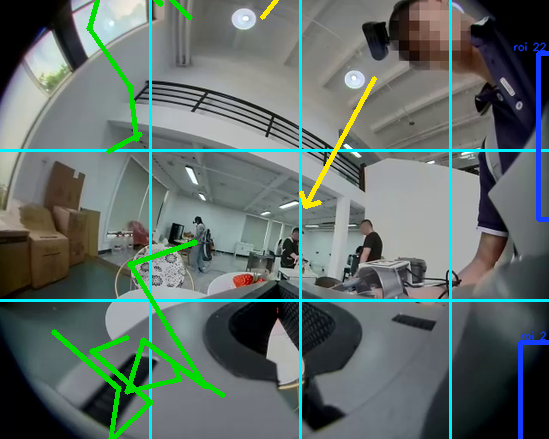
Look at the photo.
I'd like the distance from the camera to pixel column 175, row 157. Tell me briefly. About 8.5 ft.
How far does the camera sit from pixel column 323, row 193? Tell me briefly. Looks like 11.4 ft.
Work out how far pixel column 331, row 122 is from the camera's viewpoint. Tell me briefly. That's 10.4 ft.
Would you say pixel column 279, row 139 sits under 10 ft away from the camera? Yes.
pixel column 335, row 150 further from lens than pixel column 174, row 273 Yes.
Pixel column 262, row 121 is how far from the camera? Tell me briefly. It's about 7.4 ft away.
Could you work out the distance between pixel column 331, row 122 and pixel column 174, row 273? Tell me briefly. It comes to 15.5 ft.
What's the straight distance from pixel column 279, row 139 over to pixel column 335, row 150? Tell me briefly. Around 5.4 ft, point to point.
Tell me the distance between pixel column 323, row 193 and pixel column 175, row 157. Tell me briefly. Just about 13.2 ft.
